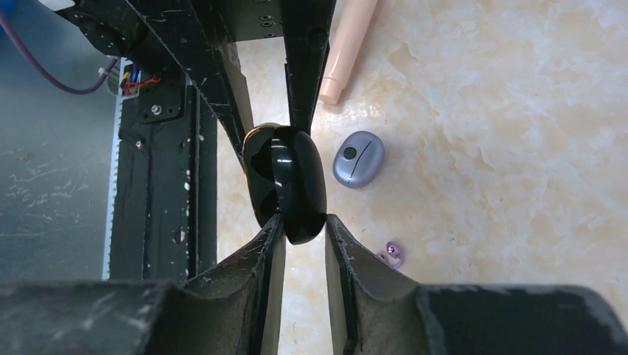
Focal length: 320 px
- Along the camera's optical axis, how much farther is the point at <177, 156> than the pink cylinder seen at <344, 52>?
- The additional distance from the camera to the point at <177, 156>, beyond the pink cylinder seen at <344, 52>, is 0.064 metres.
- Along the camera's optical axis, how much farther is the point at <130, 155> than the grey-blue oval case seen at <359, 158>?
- The additional distance from the camera to the point at <130, 155>, beyond the grey-blue oval case seen at <359, 158>, is 0.108 metres.
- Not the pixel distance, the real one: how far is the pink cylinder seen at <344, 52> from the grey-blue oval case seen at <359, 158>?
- The real-world distance between the pink cylinder seen at <344, 52> and the grey-blue oval case seen at <359, 158> is approximately 0.128 metres.
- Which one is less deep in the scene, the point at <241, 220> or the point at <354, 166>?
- Of the point at <354, 166> and the point at <241, 220>, the one nearer the lens is the point at <354, 166>.
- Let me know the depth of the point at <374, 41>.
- The distance from the camera to the point at <374, 41> comes out to 0.388 metres.
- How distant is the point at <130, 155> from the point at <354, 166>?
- The real-world distance between the point at <354, 166> and the point at <130, 155> is approximately 0.316 metres.
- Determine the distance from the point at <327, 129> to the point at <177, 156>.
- The actual distance between the point at <327, 129> and the point at <177, 156> is close to 0.207 metres.
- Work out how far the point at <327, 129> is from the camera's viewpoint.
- The estimated depth of the point at <327, 129> from the camera is 0.380 metres.
